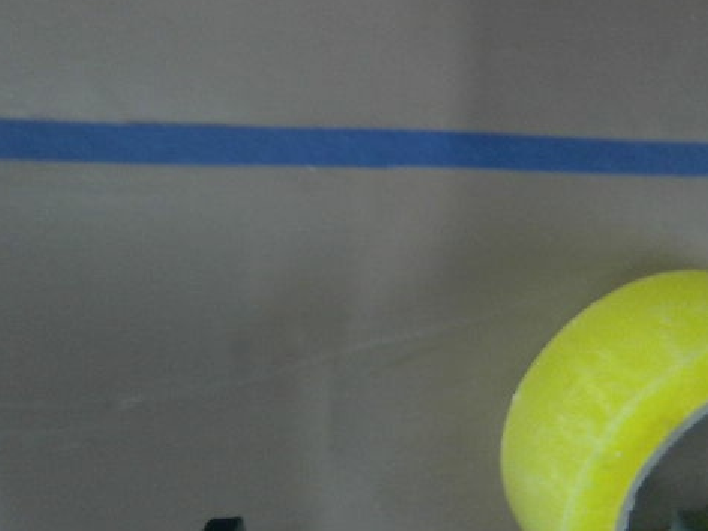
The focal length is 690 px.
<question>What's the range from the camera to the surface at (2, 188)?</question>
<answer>183 mm</answer>
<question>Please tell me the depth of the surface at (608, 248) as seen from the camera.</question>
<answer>204 mm</answer>
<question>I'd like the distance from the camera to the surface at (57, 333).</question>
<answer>193 mm</answer>
